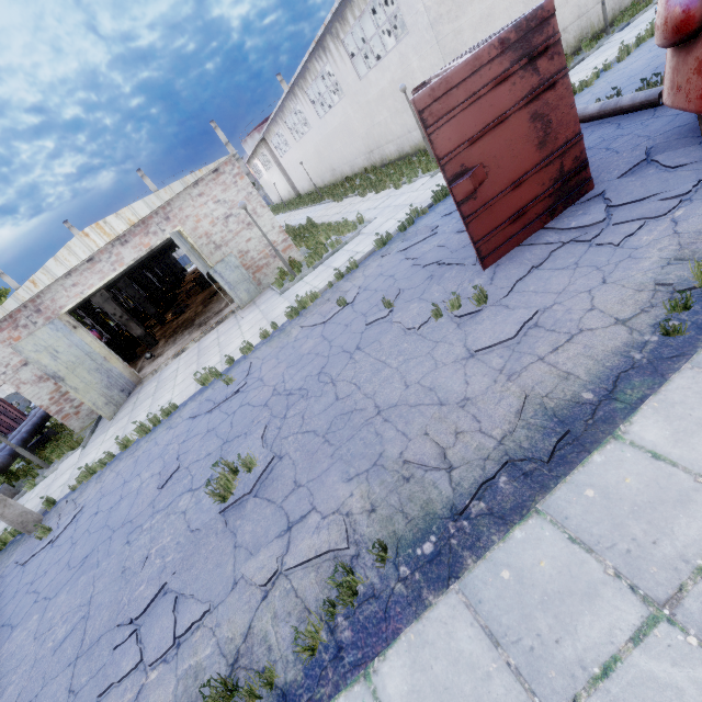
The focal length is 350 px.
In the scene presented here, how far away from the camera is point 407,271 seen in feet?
28.6

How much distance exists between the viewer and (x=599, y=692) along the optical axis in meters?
2.18

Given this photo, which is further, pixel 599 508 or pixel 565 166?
pixel 565 166

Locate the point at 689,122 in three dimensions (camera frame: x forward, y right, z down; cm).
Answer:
(668, 644, -435)

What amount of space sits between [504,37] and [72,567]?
11.9 metres

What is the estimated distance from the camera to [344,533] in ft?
12.9

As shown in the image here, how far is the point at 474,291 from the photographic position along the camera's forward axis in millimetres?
6336

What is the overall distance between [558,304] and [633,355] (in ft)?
4.57

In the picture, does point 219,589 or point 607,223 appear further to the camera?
point 607,223

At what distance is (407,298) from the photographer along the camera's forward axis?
7.60 metres

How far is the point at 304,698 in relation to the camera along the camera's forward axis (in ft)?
9.93

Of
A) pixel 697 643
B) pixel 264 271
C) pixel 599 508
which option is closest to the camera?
pixel 697 643

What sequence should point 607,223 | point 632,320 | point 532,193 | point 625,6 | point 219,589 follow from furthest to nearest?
point 625,6 → point 532,193 → point 607,223 → point 219,589 → point 632,320

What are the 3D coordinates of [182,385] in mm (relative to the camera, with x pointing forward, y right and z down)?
(11930, -5723, 1174)

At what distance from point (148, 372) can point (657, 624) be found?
1778cm

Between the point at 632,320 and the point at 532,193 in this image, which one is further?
the point at 532,193

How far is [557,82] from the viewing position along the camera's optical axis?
5738mm

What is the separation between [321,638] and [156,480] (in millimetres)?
5890

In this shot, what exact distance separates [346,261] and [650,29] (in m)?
13.4

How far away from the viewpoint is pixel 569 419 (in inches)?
141

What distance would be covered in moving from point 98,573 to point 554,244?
9.84 metres

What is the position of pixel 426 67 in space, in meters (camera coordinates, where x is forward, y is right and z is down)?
(16.06, 3.44, -12.98)

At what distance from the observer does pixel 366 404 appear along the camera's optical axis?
5.62 meters
